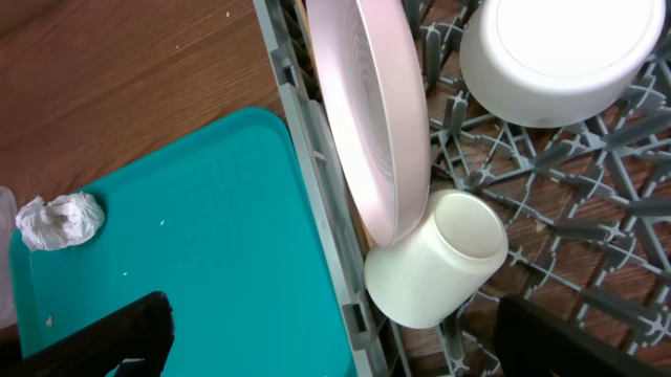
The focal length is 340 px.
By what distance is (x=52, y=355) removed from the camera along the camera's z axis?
0.060m

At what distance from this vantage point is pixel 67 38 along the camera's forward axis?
46.9cm

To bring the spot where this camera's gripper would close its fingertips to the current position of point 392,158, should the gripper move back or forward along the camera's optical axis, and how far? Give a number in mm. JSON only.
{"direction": "forward", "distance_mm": 45}

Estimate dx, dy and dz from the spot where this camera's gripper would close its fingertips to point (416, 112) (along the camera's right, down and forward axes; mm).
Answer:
(34, -65, 41)

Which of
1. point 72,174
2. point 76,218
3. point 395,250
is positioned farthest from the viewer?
point 72,174

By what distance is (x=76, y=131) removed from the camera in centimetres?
44.7

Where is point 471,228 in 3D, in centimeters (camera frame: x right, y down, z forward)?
(8.1, 2.4, 19.7)

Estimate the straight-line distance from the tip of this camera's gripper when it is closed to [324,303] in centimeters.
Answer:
24.4

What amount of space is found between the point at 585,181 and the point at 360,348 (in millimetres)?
208

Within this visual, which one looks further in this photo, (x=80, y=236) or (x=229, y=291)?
(x=80, y=236)

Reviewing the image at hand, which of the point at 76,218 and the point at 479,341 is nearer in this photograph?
the point at 479,341

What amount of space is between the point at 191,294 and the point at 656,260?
41.6 centimetres

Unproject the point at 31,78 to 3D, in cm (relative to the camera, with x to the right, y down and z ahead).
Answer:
(-42.9, -15.6, 48.2)

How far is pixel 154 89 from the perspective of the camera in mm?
415

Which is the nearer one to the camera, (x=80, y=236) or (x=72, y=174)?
(x=80, y=236)

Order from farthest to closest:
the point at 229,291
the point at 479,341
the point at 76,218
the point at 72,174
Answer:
1. the point at 72,174
2. the point at 76,218
3. the point at 229,291
4. the point at 479,341

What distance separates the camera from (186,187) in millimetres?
384

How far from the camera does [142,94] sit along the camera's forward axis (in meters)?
0.420

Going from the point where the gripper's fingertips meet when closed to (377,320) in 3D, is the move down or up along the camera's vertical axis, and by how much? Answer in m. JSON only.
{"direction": "down", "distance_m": 0.069}

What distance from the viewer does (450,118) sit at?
24.7 centimetres

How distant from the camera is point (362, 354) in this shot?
0.214 meters

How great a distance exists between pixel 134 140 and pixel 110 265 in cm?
15.3

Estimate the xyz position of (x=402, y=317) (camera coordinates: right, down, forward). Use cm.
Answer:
(4.5, 8.5, 21.9)

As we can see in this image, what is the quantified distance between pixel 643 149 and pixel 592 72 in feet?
0.331

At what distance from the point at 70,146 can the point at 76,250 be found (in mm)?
139

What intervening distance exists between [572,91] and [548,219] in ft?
0.365

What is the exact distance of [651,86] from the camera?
0.241m
